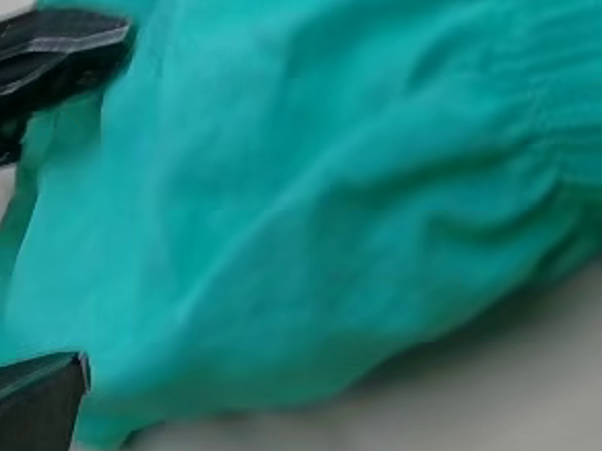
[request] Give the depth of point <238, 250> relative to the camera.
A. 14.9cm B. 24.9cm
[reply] A
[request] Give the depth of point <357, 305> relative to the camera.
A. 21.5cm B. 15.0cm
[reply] B
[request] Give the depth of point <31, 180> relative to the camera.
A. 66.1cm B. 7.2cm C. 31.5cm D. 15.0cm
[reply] C
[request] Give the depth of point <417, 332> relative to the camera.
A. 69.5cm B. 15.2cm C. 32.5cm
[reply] B
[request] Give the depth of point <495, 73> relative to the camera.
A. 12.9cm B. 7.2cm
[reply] A
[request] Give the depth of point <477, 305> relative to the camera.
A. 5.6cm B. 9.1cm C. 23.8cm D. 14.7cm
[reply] D
